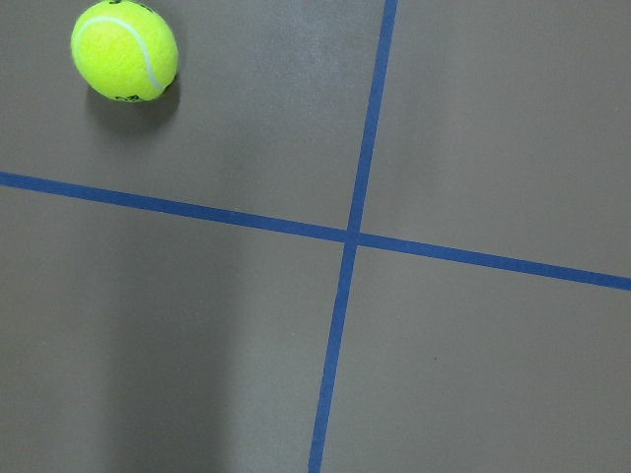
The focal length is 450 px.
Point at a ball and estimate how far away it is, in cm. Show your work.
Pixel: (123, 46)
Edge pixels: (71, 51), (177, 51)
Size in pixels = 177 - 71 = 106 px
Real size ≈ 6.8 cm
Distance = focal length · real size / size in pixels = 450 · 6.8 / 106 = 28.9 cm
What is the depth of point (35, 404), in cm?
34.3
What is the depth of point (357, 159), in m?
0.364
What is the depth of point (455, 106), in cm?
37.1
